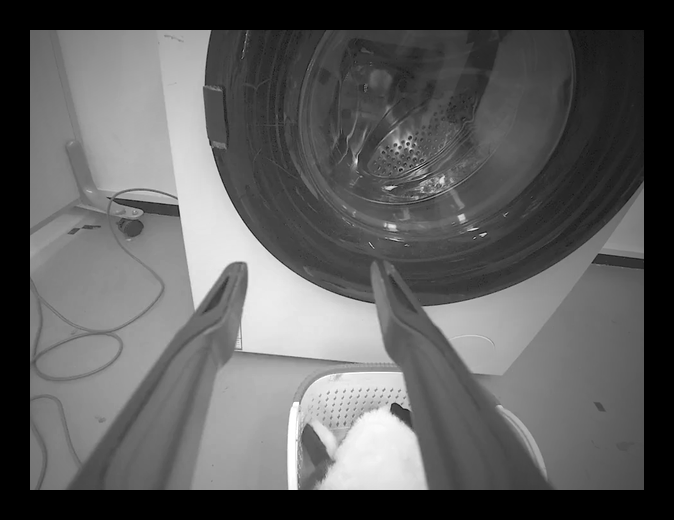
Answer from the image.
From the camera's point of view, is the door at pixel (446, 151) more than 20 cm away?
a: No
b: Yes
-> b
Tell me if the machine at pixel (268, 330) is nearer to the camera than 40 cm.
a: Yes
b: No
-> b
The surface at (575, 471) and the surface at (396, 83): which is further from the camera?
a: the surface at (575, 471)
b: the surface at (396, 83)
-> a
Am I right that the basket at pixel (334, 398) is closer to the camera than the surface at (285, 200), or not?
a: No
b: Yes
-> a
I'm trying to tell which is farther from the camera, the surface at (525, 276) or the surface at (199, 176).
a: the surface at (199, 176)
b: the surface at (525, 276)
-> b
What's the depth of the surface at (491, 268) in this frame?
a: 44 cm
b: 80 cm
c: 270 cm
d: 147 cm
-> a
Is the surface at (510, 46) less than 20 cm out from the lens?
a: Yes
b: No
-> b
